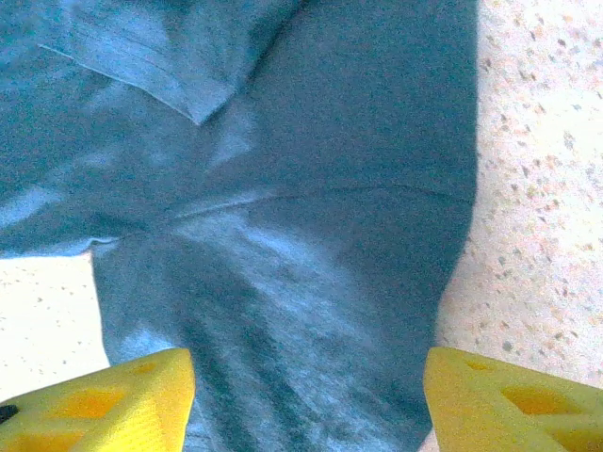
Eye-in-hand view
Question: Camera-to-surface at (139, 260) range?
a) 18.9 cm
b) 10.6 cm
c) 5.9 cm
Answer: a

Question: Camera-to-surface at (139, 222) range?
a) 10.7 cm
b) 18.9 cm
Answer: b

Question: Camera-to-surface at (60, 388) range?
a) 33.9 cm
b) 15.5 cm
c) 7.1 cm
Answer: c

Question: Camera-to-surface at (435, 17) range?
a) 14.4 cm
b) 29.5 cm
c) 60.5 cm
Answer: a

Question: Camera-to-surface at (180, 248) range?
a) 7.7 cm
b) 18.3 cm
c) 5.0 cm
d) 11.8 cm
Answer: b

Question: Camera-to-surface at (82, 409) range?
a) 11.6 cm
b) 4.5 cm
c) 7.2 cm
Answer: c

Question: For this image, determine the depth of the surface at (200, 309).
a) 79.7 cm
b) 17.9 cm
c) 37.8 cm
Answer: b

